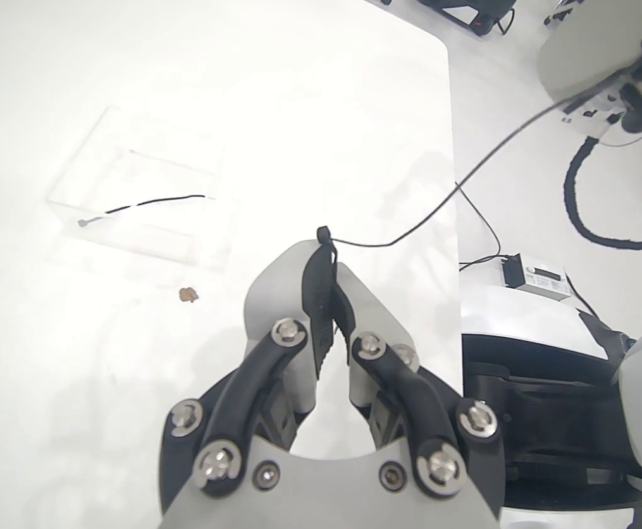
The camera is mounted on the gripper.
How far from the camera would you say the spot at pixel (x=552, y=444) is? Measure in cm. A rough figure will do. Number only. 59
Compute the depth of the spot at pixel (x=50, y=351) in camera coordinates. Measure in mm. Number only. 189
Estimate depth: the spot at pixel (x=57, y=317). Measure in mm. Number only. 197
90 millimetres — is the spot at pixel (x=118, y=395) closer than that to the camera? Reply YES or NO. NO
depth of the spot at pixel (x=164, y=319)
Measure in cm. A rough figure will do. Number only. 22
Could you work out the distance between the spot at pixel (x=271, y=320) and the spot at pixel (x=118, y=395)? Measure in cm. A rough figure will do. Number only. 16
